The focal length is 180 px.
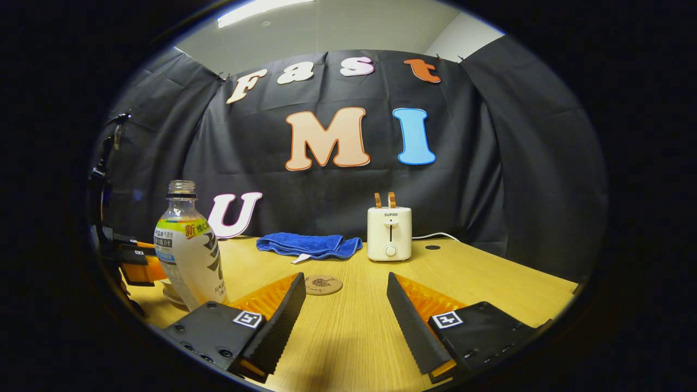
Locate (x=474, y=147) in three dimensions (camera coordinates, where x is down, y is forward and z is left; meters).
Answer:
(-0.281, 0.627, -0.580)

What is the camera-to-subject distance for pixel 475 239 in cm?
64.9

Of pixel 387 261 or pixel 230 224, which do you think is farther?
pixel 230 224

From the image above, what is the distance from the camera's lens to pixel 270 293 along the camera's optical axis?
10.2 centimetres

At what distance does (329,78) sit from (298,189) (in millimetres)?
735

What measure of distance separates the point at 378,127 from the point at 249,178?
2.259 feet

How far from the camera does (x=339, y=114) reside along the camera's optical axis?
0.735m

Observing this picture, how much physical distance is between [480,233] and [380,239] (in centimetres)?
56.3

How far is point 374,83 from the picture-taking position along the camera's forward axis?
0.703 metres

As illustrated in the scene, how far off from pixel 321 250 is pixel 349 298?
273 millimetres

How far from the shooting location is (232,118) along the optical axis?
753 mm

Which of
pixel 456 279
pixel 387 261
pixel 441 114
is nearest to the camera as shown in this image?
pixel 456 279

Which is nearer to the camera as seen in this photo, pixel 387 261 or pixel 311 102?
pixel 387 261

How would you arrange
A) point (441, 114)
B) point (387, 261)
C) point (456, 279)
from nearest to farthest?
point (456, 279) < point (387, 261) < point (441, 114)

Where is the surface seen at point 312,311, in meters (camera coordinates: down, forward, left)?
(0.209, 0.227, 0.062)

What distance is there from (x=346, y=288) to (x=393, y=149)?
623mm

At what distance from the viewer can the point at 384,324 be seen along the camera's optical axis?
0.613 feet

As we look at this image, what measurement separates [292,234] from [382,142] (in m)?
0.598

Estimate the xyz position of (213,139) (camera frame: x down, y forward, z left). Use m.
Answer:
(-0.404, 0.728, 0.804)

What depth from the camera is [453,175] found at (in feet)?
2.108

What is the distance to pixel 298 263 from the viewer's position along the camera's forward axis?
1.513 feet

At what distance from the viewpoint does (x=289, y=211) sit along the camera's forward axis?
0.778 m
